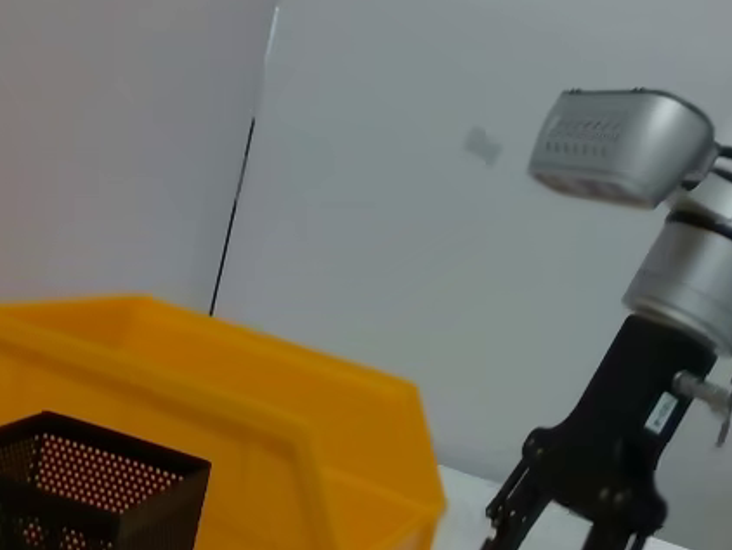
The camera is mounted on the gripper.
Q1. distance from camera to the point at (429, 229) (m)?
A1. Close to 0.881 metres.

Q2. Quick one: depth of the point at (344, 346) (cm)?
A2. Around 91.0 centimetres.

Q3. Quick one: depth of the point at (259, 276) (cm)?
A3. 92.4 centimetres.

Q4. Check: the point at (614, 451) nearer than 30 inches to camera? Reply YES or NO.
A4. YES

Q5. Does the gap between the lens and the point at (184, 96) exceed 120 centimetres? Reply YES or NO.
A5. NO

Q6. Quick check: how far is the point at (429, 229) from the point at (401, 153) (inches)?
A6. Straight line: 2.7 inches.

